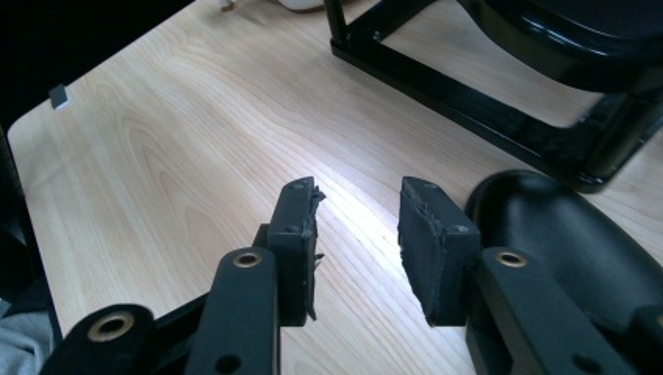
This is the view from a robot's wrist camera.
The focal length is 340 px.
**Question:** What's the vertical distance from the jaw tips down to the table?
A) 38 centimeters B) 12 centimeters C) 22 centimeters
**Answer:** B)

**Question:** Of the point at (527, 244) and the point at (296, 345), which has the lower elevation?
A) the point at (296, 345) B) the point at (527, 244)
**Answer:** A)

